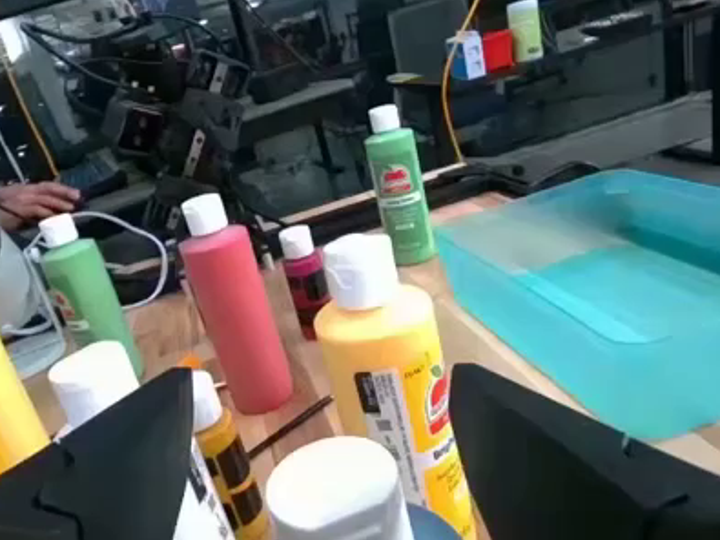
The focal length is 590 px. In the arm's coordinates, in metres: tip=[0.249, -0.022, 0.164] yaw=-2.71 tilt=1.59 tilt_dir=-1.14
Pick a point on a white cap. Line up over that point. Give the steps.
White cap: at (334, 500)
Where the gripper would land: (375, 527)
Offset right in the image ≈ -0.007 m
Offset up in the image ≈ 0.006 m
Image right, in the arm's axes = (cos(yaw), sin(yaw)) = (cos(-2.71), sin(-2.71)) = (-0.908, -0.418)
Image up, in the arm's axes = (-sin(yaw), cos(yaw)) = (0.418, -0.908)
Move = offset right × image right + offset up × image up = -0.007 × (-0.908, -0.418) + 0.006 × (0.418, -0.908) = (0.009, -0.003) m
Target = tip + move = (0.249, -0.022) + (0.009, -0.003) = (0.258, -0.025) m
Length of the move = √(0.009² + (-0.003)²) = 0.009 m
Lined up already (within 0.02 m)? 0.009 < 0.02, so yes
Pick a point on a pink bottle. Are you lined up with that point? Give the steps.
Pink bottle: at (225, 281)
Where the gripper would land: (375, 527)
Offset right in the image ≈ -0.067 m
Offset up in the image ≈ 0.282 m
Image right, in the arm's axes = (cos(yaw), sin(yaw)) = (cos(-2.71), sin(-2.71)) = (-0.908, -0.418)
Image up, in the arm's axes = (-sin(yaw), cos(yaw)) = (0.418, -0.908)
Move = offset right × image right + offset up × image up = -0.067 × (-0.908, -0.418) + 0.282 × (0.418, -0.908) = (0.179, -0.228) m
Target = tip + move = (0.249, -0.022) + (0.179, -0.228) = (0.428, -0.250) m
Length of the move = √(0.179² + (-0.228)²) = 0.290 m
Lined up (within 0.02 m)? 0.290 ≥ 0.02, so no
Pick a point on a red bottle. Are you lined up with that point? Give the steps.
Red bottle: at (303, 256)
Where the gripper would land: (375, 527)
Offset right in the image ≈ -0.016 m
Offset up in the image ≈ 0.384 m
Image right, in the arm's axes = (cos(yaw), sin(yaw)) = (cos(-2.71), sin(-2.71)) = (-0.908, -0.418)
Image up, in the arm's axes = (-sin(yaw), cos(yaw)) = (0.418, -0.908)
Move = offset right × image right + offset up × image up = -0.016 × (-0.908, -0.418) + 0.384 × (0.418, -0.908) = (0.175, -0.342) m
Target = tip + move = (0.249, -0.022) + (0.175, -0.342) = (0.424, -0.364) m
Length of the move = √(0.175² + (-0.342)²) = 0.384 m
Lined up (within 0.02 m)? 0.384 ≥ 0.02, so no
